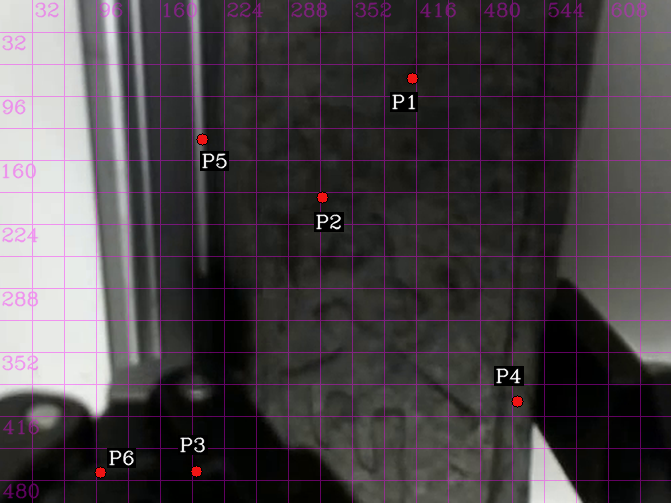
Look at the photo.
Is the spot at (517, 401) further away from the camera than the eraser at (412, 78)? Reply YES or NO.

YES.

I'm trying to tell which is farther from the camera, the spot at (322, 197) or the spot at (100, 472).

The spot at (322, 197).

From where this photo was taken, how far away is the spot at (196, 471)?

4.1 inches.

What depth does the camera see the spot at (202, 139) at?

5.7 inches.

